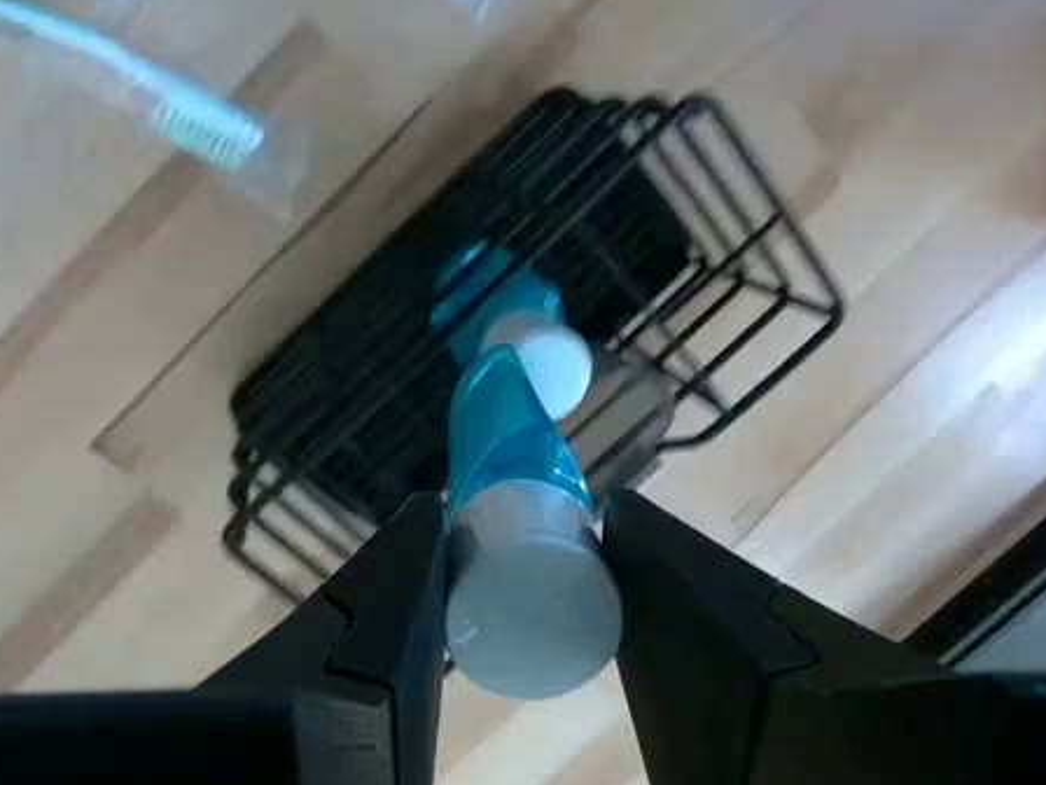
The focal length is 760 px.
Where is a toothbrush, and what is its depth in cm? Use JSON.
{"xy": [197, 120], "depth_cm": 22.9}
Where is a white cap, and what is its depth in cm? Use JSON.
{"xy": [533, 596], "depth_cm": 8.8}
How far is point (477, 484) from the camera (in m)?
0.104
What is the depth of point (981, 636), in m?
0.380
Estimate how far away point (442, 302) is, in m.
0.244
